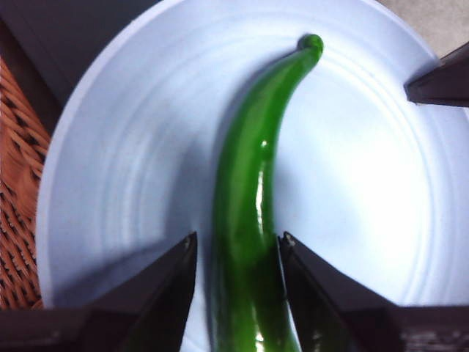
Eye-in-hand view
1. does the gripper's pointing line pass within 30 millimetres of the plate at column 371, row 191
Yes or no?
No.
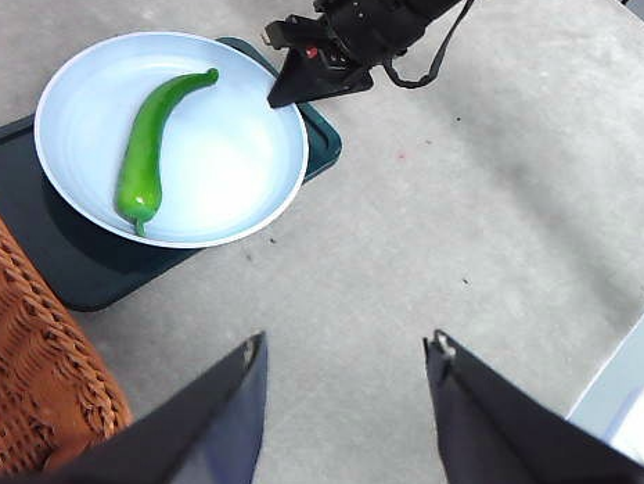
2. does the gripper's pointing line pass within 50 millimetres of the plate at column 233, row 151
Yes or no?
No.
